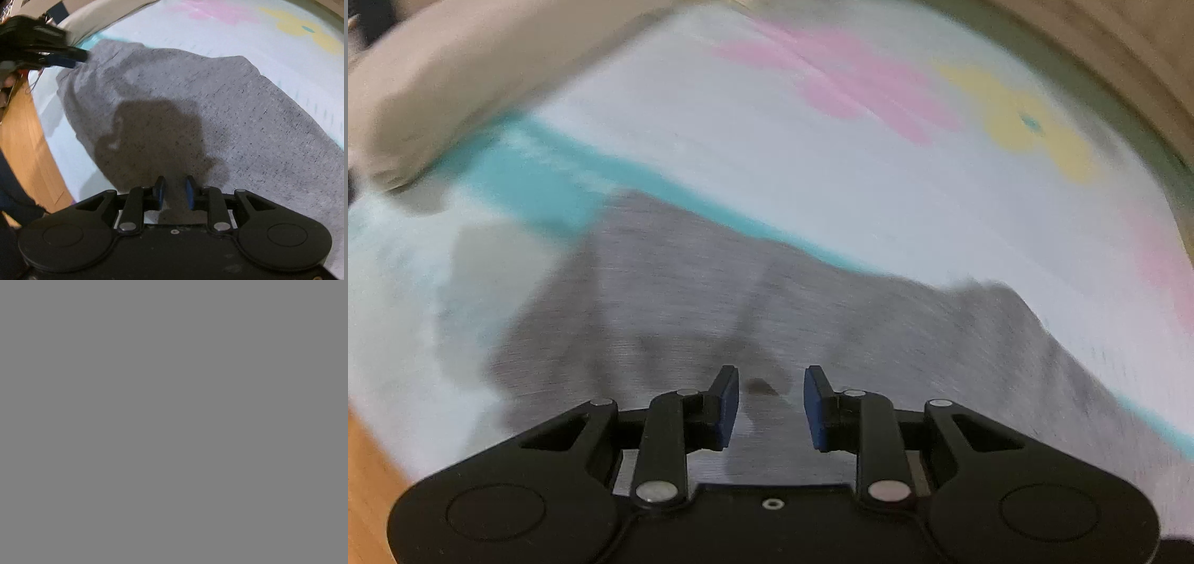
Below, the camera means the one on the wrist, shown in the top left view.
How do the pale play mat located at <236, 36> and the point at <172, 24> compare, which is closer to the camera?
It's the pale play mat located at <236, 36>.
If you measured from the camera, would the point at <170, 31> or the point at <153, 96> be closer?
The point at <153, 96> is closer.
Please compare the point at <213, 179> and the point at <82, 103> and say which is nearer to the camera.
Should be the point at <213, 179>.
Of the point at <164, 27> and the point at <172, 158>, which one is farther from the camera?
The point at <164, 27> is further away.
